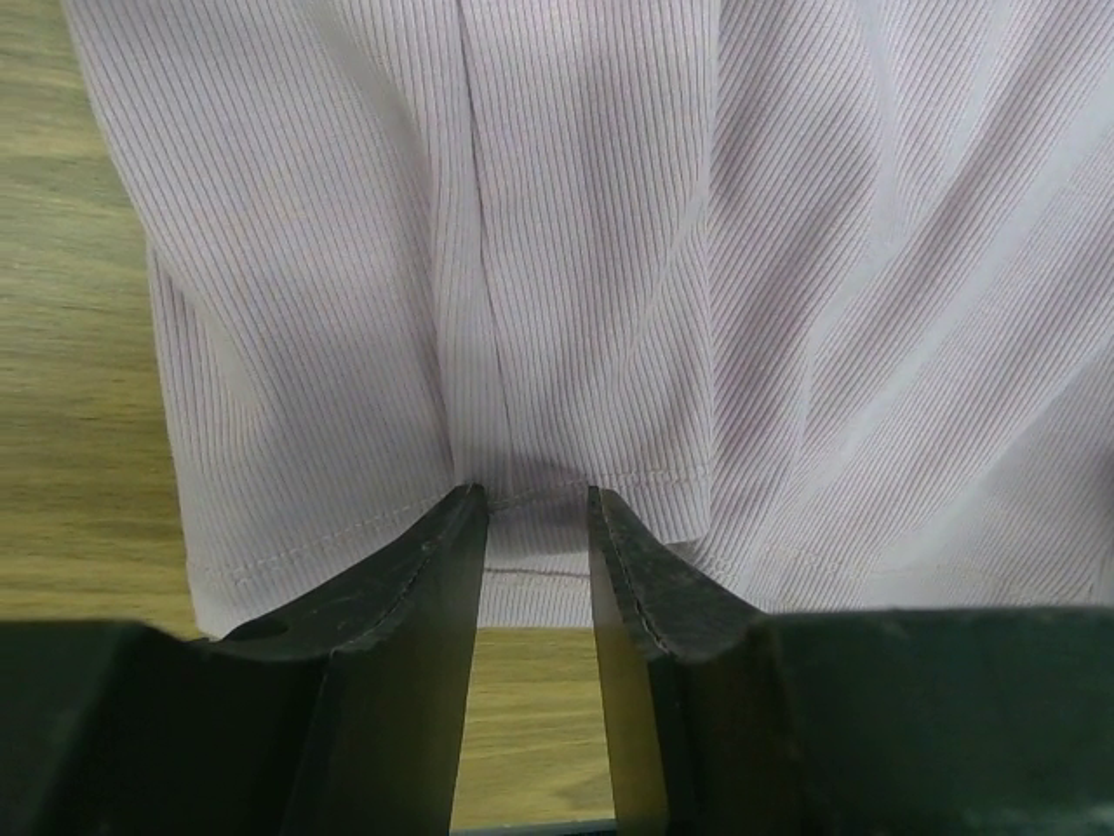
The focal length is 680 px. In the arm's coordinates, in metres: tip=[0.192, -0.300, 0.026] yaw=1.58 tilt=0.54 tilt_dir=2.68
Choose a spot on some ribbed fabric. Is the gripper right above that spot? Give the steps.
Ribbed fabric: pixel (756, 269)
Going straight down, the gripper lands at: (526, 483)
Gap right in the image ≈ 0.051 m
Gap up in the image ≈ 0.047 m
Image right, in the arm's axes = (cos(yaw), sin(yaw)) = (cos(1.58), sin(1.58)) = (-0.009, 1.000)
Image up, in the arm's axes = (-sin(yaw), cos(yaw)) = (-1.000, -0.009)
Move = gap right · image right + gap up · image up = 0.051 · (-0.009, 1.000) + 0.047 · (-1.000, -0.009) = (-0.047, 0.051) m
Goal = tip + move = (0.192, -0.300) + (-0.047, 0.051) = (0.145, -0.249) m
Distance to move = √((-0.047)² + 0.051²) = 0.069 m
Lined up (within 0.02 m)? 0.069 ≥ 0.02, so no
